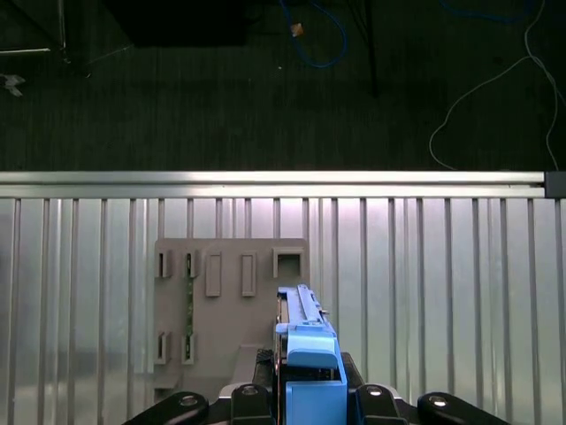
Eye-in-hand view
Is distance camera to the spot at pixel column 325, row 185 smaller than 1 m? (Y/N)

Y

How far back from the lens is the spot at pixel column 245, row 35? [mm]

Approximately 1312 mm

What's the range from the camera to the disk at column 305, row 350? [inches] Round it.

Approximately 5 in

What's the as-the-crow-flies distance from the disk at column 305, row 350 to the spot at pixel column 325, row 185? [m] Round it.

Approximately 0.39 m

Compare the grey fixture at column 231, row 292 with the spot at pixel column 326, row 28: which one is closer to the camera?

The grey fixture at column 231, row 292

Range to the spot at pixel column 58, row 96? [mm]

Approximately 1297 mm

